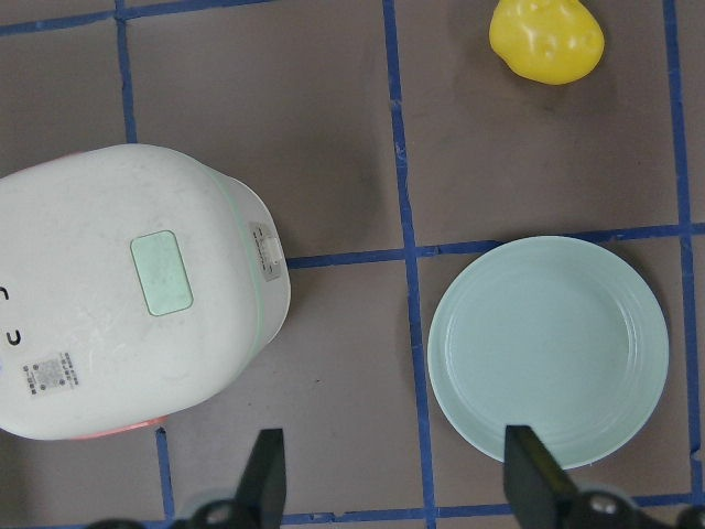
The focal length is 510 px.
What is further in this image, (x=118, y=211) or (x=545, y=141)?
(x=545, y=141)

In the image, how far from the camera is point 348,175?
462 millimetres

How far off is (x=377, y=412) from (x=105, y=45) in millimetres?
423

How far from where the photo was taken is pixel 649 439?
1.500ft

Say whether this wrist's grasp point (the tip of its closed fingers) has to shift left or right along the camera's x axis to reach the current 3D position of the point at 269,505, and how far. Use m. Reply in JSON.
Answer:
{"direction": "left", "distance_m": 0.033}

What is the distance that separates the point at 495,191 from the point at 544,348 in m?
0.147

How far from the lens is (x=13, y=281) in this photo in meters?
0.288

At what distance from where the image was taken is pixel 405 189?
46.0 centimetres

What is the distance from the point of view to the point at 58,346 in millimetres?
288

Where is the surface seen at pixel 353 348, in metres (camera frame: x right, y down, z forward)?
(-0.006, 0.081, 0.471)

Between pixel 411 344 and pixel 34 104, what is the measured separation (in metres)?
0.419

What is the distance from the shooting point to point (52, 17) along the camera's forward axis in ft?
1.548

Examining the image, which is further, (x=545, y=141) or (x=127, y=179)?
(x=545, y=141)

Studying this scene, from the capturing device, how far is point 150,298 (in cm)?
28.5

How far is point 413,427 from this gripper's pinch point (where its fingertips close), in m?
0.327

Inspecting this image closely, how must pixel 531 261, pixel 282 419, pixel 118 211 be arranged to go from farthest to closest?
pixel 282 419, pixel 531 261, pixel 118 211

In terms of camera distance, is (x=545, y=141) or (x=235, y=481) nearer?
(x=545, y=141)

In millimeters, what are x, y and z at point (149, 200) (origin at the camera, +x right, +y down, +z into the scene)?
(-117, -34, 284)

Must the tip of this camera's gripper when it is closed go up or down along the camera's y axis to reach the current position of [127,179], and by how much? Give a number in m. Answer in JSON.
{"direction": "up", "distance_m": 0.106}

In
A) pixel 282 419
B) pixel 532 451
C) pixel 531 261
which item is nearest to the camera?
pixel 532 451

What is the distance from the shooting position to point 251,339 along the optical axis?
0.309m

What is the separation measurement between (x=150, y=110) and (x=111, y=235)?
0.231 m

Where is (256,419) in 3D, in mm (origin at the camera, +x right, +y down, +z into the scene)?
(-97, 149, 479)

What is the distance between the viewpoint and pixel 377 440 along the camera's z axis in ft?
1.553

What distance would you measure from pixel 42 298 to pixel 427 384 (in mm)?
316

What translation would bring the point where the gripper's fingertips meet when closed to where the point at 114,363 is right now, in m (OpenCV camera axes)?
(-0.150, -0.002, 0.129)

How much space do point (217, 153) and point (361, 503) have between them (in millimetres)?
352
